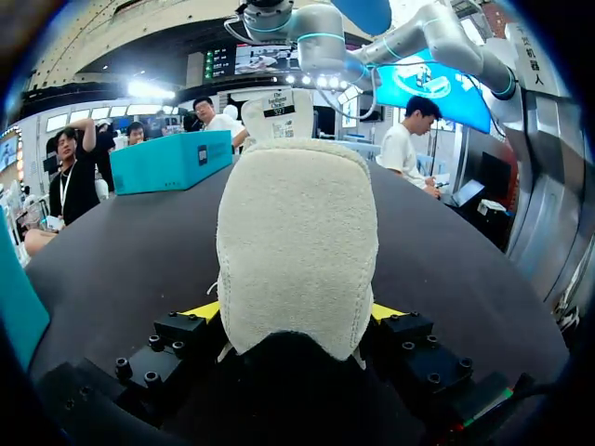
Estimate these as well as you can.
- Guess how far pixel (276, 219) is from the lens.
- Close to 2.5 inches.
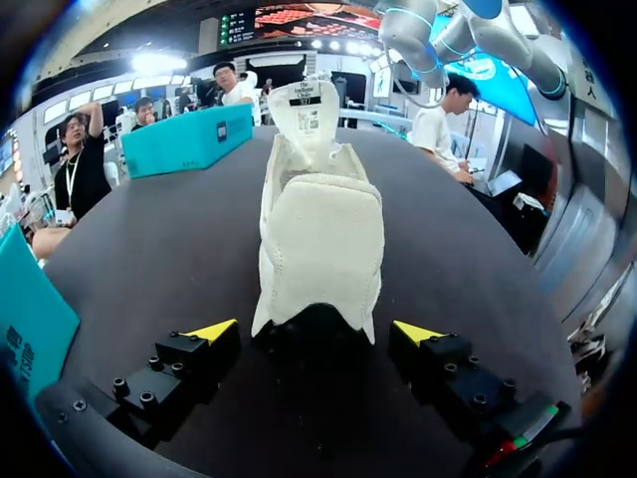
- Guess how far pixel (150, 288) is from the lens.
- Close to 6.6 inches.
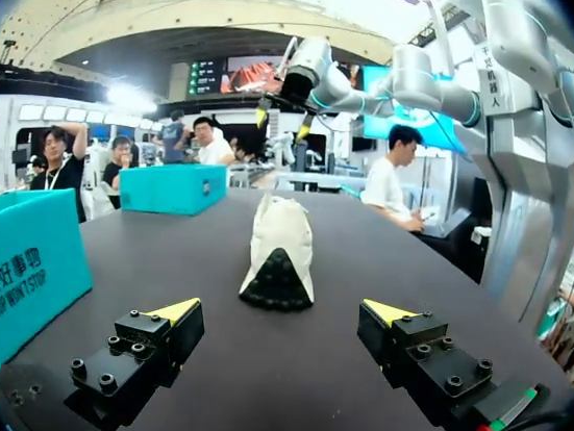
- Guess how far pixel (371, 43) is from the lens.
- Close to 163.2 inches.
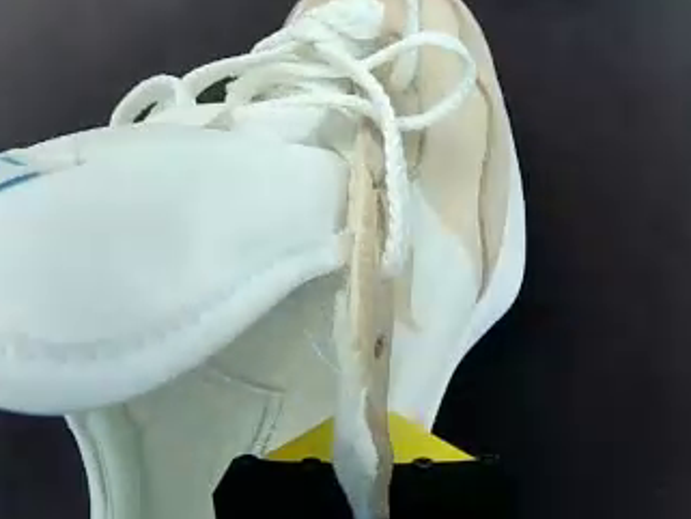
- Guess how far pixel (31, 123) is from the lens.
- Close to 10.5 inches.
